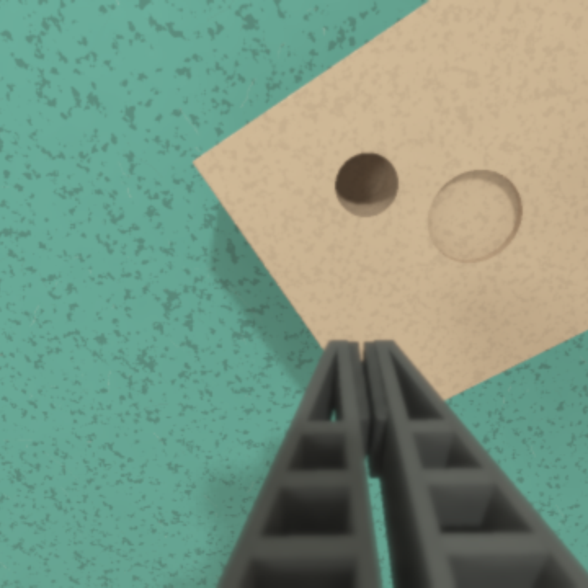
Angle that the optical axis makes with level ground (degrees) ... 68
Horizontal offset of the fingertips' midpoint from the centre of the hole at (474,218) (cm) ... 5
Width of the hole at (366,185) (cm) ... 2
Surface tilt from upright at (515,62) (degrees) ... 90
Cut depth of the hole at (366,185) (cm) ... 3
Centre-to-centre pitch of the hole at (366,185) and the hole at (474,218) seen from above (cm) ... 4
